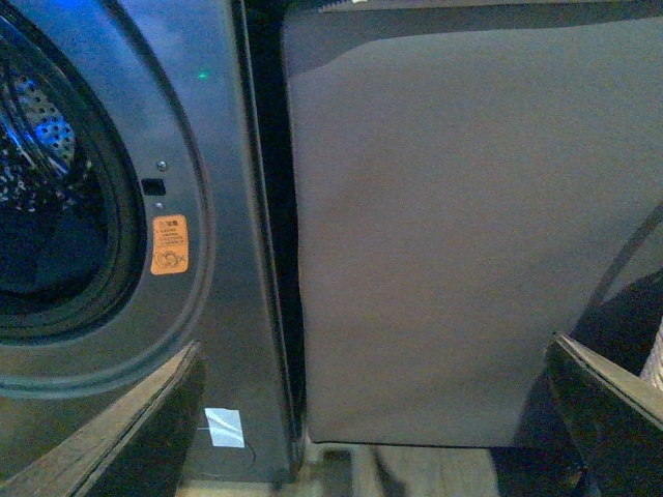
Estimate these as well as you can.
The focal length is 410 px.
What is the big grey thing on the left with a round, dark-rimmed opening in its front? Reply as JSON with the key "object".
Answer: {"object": "front-loading washing machine or dryer"}
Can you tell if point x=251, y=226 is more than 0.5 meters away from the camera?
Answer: Nope.
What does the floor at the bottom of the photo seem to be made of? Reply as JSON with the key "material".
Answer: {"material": "wood or wood-look boards"}
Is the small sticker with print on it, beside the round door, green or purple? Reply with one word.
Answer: Orange
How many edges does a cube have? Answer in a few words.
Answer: Twelve edges
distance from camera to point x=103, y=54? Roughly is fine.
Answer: 0.27 meters.
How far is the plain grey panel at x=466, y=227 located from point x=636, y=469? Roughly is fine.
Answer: 0.27 meters.
